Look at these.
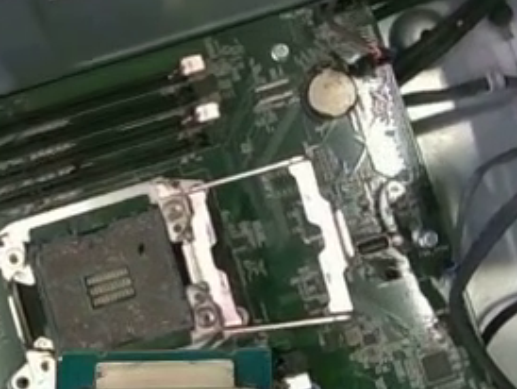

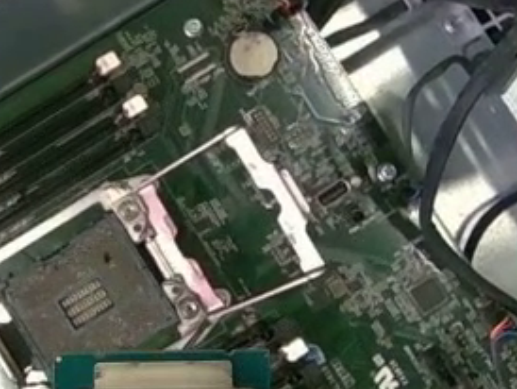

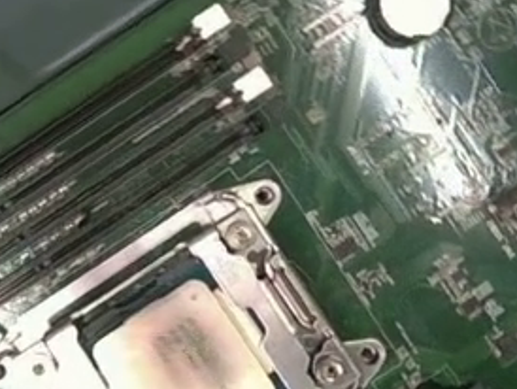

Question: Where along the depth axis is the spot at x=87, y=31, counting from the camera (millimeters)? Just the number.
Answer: 196

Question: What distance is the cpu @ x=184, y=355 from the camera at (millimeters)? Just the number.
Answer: 214

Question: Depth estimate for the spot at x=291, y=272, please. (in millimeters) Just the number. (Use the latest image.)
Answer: 221

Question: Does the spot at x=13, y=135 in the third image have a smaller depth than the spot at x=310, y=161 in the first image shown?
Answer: yes

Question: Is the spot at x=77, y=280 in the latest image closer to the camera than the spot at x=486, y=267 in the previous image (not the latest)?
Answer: yes

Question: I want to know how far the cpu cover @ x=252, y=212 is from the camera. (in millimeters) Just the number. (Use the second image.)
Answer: 317

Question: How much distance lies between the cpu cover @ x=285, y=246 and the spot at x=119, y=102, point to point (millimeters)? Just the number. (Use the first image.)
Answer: 93

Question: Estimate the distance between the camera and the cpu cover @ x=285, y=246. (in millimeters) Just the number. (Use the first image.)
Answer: 326

